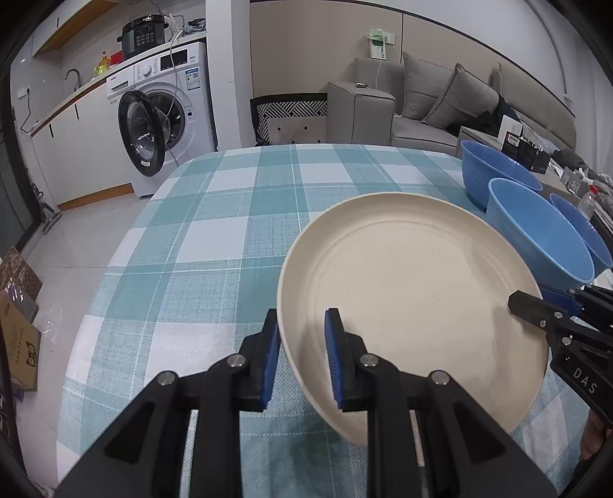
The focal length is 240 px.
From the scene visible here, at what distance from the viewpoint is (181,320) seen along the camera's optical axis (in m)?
0.178

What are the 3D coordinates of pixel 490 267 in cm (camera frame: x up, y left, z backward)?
(-1.1, -15.9, -15.6)

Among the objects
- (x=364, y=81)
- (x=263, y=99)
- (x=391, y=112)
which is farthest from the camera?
(x=263, y=99)

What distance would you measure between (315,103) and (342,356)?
1.721 metres

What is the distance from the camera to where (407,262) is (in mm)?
170

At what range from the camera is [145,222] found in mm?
282

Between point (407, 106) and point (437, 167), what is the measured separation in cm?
113.1

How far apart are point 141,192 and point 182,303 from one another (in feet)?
4.707

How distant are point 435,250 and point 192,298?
218 mm

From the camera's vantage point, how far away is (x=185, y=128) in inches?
38.46

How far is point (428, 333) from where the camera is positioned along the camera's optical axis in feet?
0.451

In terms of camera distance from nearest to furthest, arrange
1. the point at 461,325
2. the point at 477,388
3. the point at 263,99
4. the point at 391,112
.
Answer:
the point at 477,388
the point at 461,325
the point at 391,112
the point at 263,99

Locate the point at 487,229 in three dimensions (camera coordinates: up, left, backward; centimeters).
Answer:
(2.2, -15.9, -15.8)

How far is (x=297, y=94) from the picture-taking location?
4.433 feet

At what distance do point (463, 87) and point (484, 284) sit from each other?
1.325 m

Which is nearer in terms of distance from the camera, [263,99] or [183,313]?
[183,313]

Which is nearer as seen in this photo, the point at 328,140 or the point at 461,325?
the point at 461,325

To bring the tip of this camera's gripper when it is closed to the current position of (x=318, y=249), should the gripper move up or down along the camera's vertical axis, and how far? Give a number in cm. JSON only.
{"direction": "up", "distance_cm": 3.8}

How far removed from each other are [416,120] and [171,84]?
4.644 ft

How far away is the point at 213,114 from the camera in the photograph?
3.284 feet

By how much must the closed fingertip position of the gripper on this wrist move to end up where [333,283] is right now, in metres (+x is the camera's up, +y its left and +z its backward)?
(0.015, -0.020, -0.027)

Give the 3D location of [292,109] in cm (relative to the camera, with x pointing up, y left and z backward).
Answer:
(101.9, 8.9, -143.1)

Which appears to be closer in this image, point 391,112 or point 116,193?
point 391,112

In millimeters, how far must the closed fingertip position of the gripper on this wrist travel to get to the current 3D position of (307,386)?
43

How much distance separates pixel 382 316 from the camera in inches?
5.74

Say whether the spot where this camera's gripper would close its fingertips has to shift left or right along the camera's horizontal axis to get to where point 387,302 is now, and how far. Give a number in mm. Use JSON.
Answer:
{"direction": "right", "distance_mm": 57}

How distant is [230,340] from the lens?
0.552ft
